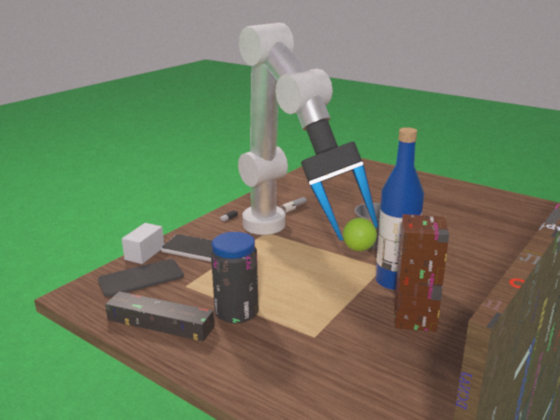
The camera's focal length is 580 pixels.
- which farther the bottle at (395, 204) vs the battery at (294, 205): The battery
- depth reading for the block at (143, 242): 1189 mm
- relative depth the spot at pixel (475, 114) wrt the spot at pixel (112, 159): 931 mm
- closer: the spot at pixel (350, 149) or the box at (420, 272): The box at (420, 272)
